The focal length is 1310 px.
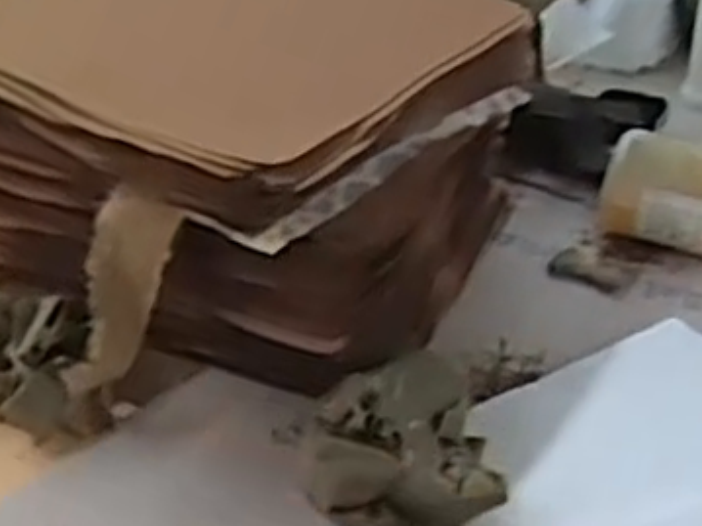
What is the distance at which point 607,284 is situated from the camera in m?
0.80

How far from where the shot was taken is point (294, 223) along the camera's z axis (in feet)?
1.94

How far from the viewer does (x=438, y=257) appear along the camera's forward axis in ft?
2.40

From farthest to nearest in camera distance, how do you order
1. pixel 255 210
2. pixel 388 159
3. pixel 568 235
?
pixel 568 235, pixel 388 159, pixel 255 210

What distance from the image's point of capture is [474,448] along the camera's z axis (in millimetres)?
625

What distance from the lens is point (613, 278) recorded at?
800 mm

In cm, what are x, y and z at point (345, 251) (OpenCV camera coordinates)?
(-0.3, -0.6, 60.8)

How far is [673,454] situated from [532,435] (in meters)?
0.07

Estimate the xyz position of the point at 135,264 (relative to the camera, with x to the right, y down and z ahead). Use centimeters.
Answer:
(-10.2, 0.1, 62.4)

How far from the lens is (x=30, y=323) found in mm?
650

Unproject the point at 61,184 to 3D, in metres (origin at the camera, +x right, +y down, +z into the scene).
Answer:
(-0.141, -0.038, 0.636)

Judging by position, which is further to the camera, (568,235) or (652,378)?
(568,235)

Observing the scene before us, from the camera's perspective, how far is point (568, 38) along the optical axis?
1014 millimetres

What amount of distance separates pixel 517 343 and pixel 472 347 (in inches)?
1.08

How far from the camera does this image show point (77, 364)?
2.053 feet

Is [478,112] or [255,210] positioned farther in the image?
[478,112]

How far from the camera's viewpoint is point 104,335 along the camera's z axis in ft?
2.06

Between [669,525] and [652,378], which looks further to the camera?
[652,378]

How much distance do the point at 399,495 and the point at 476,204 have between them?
12.54 inches

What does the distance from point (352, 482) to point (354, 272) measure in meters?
0.10

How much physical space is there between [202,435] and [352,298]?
104 millimetres

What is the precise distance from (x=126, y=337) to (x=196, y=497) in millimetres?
85

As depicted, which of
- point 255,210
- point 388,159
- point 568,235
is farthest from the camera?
point 568,235
